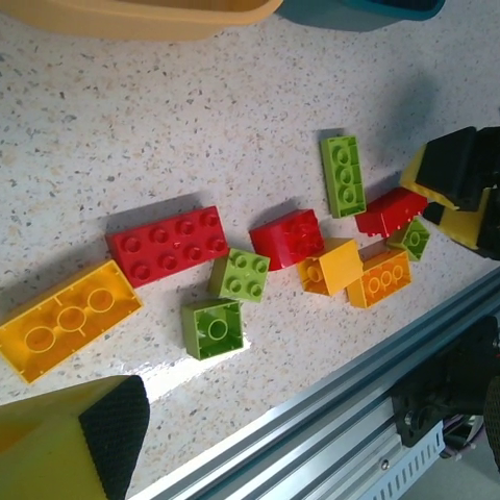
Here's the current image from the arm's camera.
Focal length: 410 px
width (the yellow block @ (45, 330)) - 3 cm
